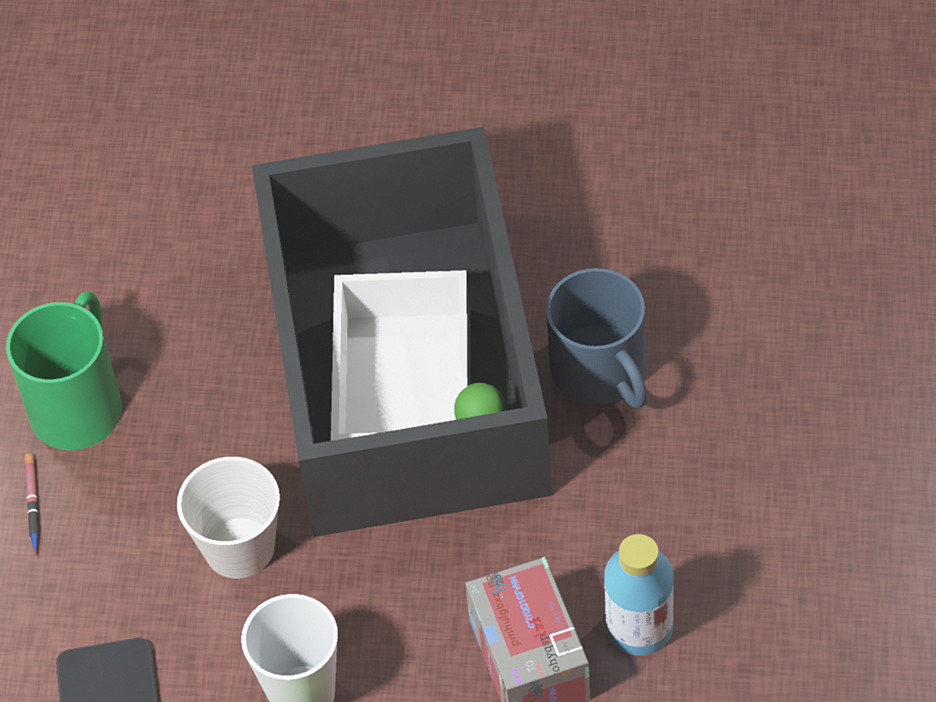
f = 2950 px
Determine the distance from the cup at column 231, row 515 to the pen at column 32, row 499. 17 cm
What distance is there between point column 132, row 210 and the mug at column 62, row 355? 18 cm
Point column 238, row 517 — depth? 244 cm
